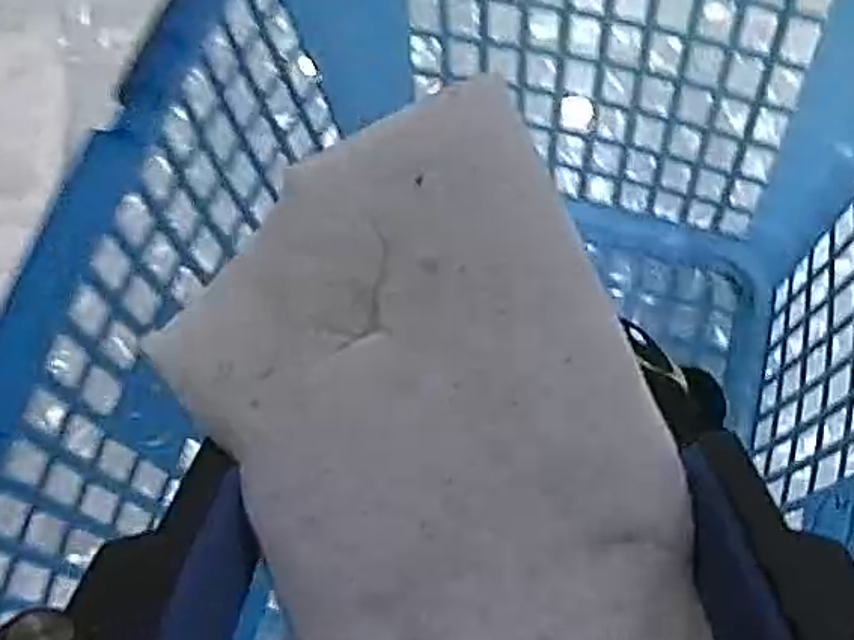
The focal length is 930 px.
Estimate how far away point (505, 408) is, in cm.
10.3
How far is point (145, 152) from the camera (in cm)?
18.1
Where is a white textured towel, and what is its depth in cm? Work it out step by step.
Location: (411, 365)
Endpoints: (270, 568), (642, 382)
Apparent size = sqrt((642 - 270)^2 + (568 - 382)^2) = 416 px
Physical size ≈ 4.9 cm
Depth = focal length * physical size / apparent size = 930 * 4.9 / 416 = 11.0 cm
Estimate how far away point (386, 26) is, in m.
0.26
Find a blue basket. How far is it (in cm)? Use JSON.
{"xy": [755, 94], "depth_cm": 24.5}
